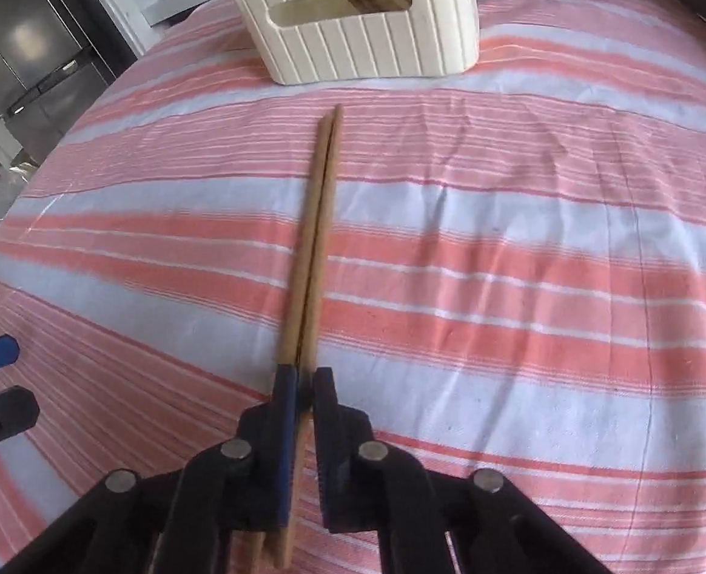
Q1. Depth reading at pixel (x=267, y=464) in cm? Return JSON.
A1. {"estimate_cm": 7.4}

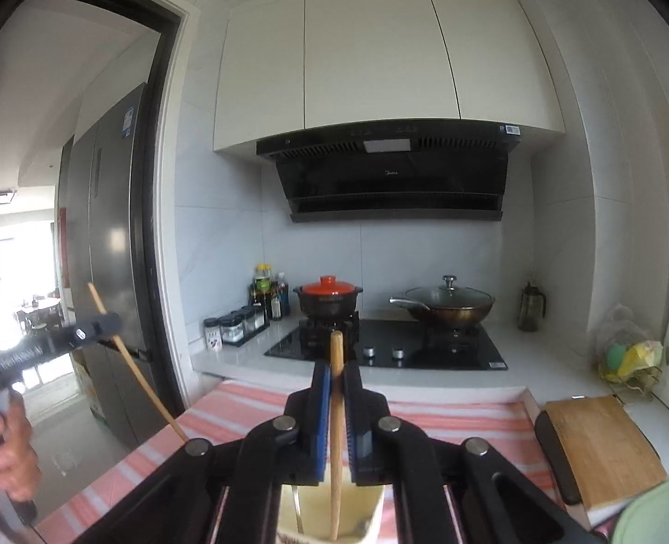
Q2. Depth reading at pixel (x=133, y=348) in cm? Return JSON.
A2. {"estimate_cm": 86.2}

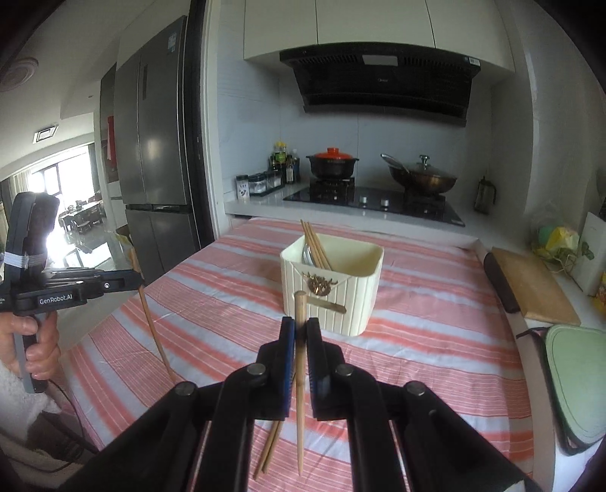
Q3. Depth reading at pixel (x=188, y=304) in cm? Return JSON.
A3. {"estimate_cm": 45.4}

